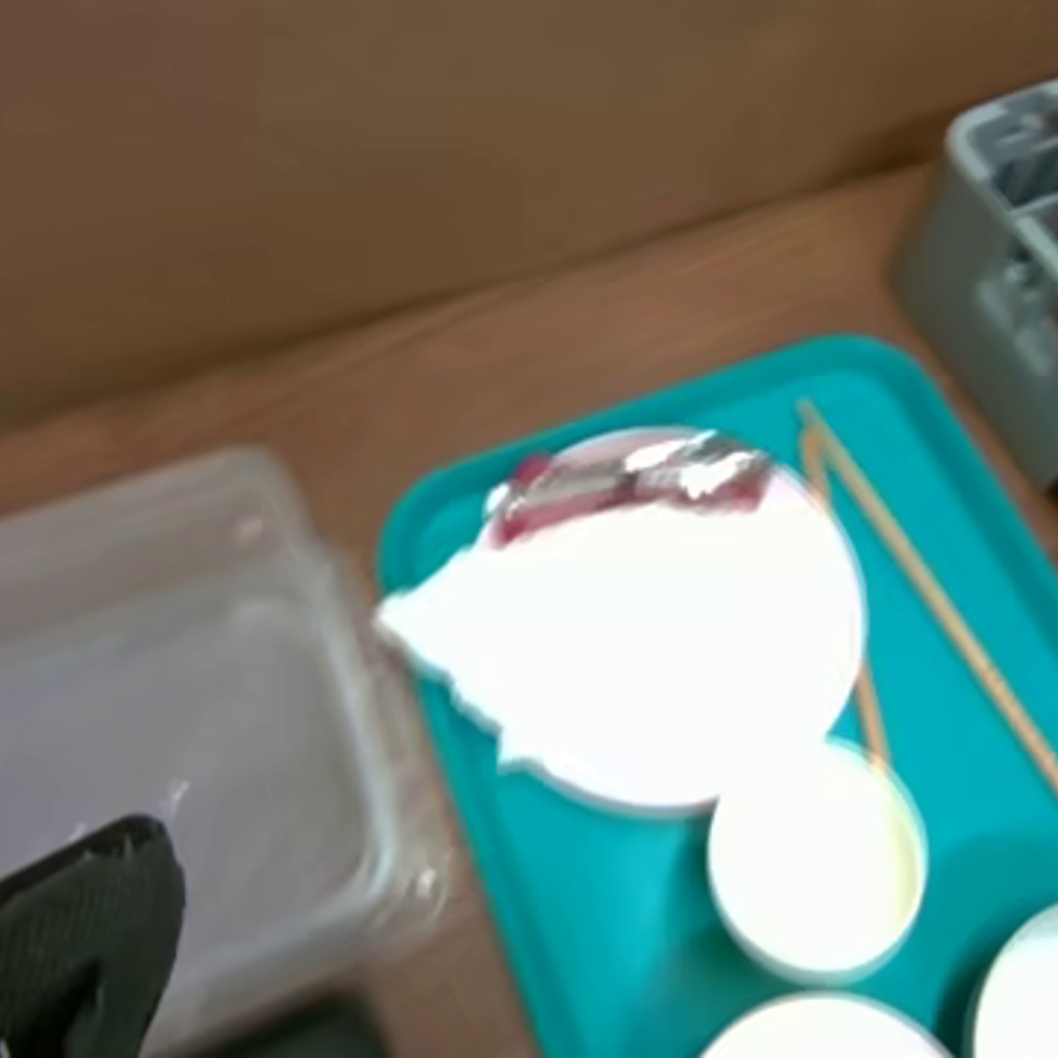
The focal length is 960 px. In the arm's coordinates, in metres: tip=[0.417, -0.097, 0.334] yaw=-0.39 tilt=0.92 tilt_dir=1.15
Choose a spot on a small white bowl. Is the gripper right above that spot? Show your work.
Small white bowl: pixel (818, 827)
Where the gripper would land: (597, 969)
Offset right in the image ≈ 0.078 m
Offset up in the image ≈ 0.047 m
Image right, in the arm's axes = (cos(yaw), sin(yaw)) = (cos(-0.39), sin(-0.39)) = (0.925, -0.380)
Image up, in the arm's axes = (-sin(yaw), cos(yaw)) = (0.380, 0.925)
Move = offset right × image right + offset up × image up = 0.078 × (0.925, -0.380) + 0.047 × (0.380, 0.925) = (0.090, 0.014) m
Target = tip + move = (0.417, -0.097) + (0.090, 0.014) = (0.507, -0.083) m
Length of the move = √(0.090² + 0.014²) = 0.091 m
Lined up (within 0.02 m)? 0.091 ≥ 0.02, so no
